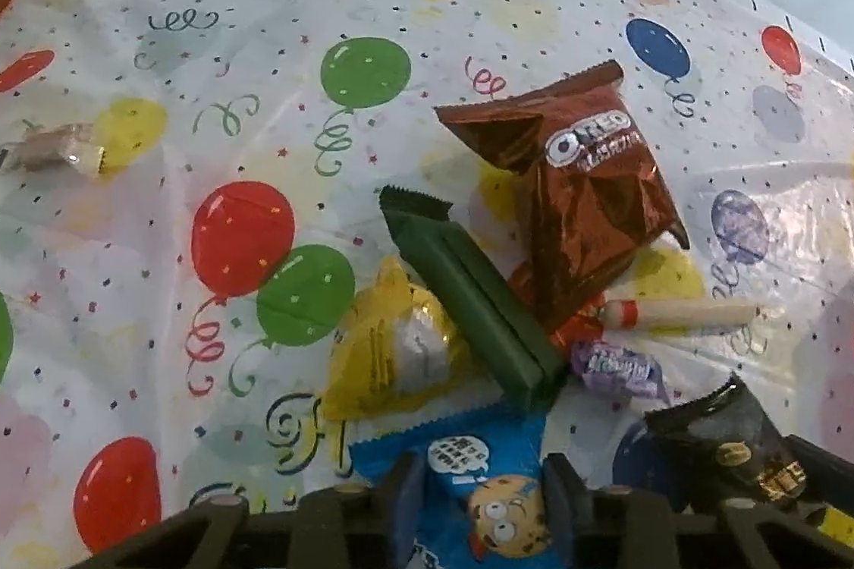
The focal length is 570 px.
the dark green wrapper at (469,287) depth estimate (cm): 17.3
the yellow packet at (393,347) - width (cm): 4.3
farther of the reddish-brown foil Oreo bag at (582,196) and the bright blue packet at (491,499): reddish-brown foil Oreo bag
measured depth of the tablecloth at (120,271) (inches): 6.9
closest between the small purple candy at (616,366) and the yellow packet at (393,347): yellow packet
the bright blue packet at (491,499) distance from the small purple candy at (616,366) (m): 0.086
